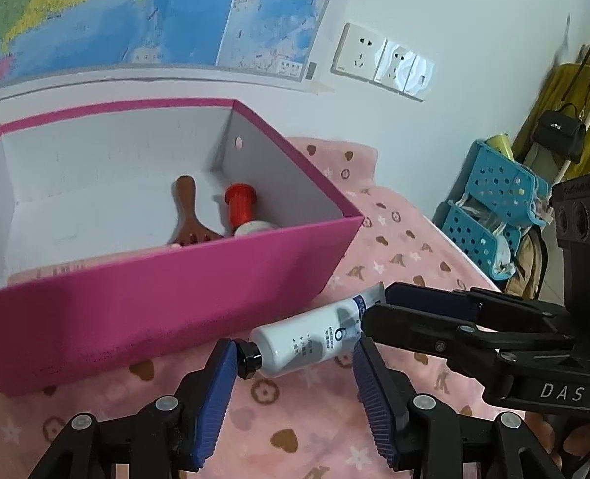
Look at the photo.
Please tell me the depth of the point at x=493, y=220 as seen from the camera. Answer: 74.6 cm
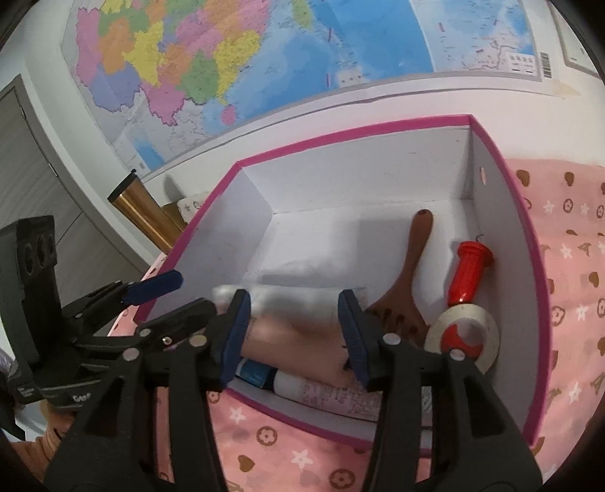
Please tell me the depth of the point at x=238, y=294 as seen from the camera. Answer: 11.0 cm
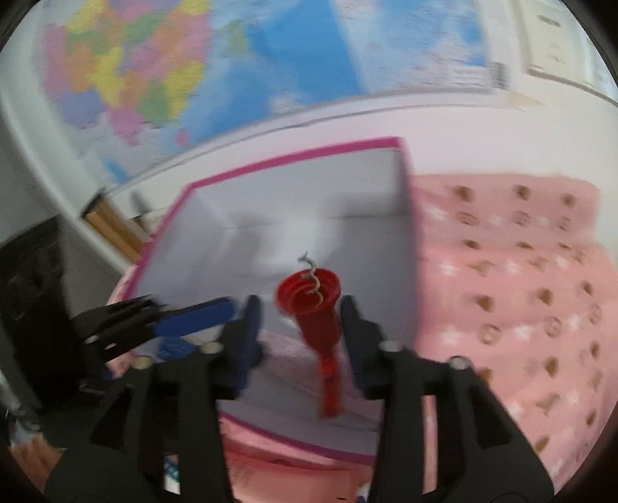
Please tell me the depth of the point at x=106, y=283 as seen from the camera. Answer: 109.5 cm
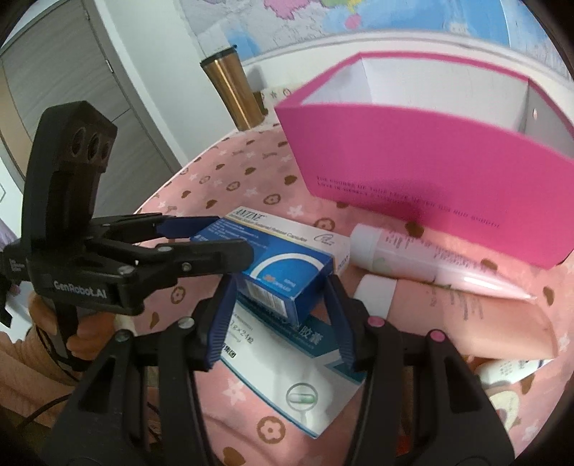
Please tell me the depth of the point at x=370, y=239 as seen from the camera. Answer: 14.2 cm
